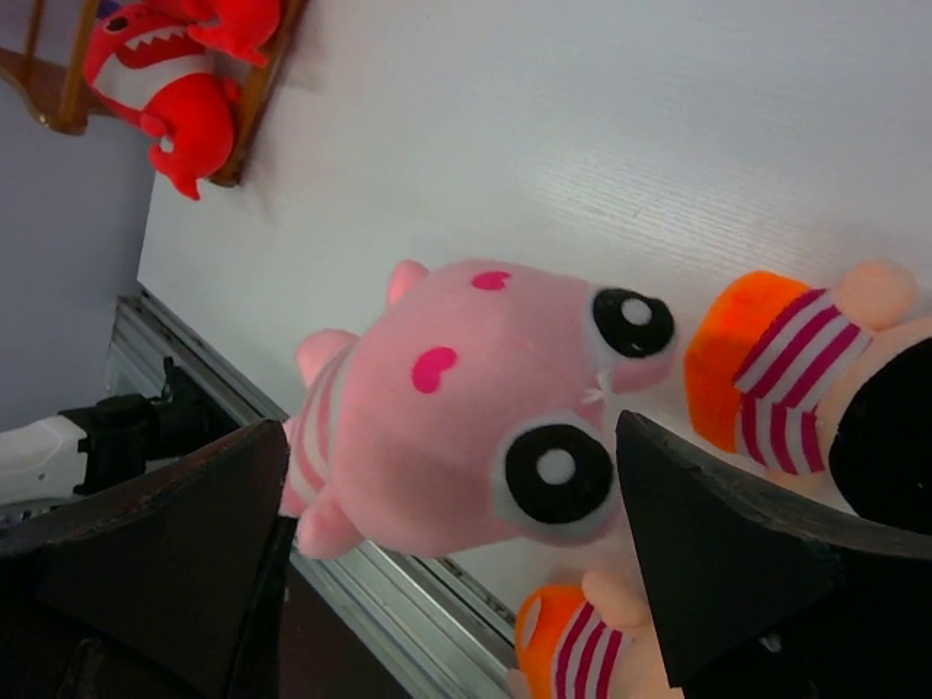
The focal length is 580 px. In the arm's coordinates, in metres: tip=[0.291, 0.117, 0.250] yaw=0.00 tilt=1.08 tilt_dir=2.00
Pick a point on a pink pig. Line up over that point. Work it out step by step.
Pink pig: pixel (444, 436)
Spot straight below the gripper: (519, 421)
Gap right in the picture ~ -0.023 m
Gap up in the picture ~ -0.005 m
Picture right, in the arm's axes = (cos(yaw), sin(yaw)) = (cos(0.00), sin(0.00)) = (1.000, 0.000)
Picture up, in the arm's axes = (-sin(yaw), cos(yaw)) = (0.000, 1.000)
Move = gap right * picture right + gap up * picture up = -0.023 * (1.000, 0.000) + (-0.005) * (0.000, 1.000) = (-0.023, -0.005) m
Goal = tip + move = (0.291, 0.117) + (-0.023, -0.005) = (0.268, 0.112) m
Length of the move = sqrt((-0.023)**2 + (-0.005)**2) = 0.024 m
Lined up to begin with (within 0.02 m)? 0.024 >= 0.02, so no
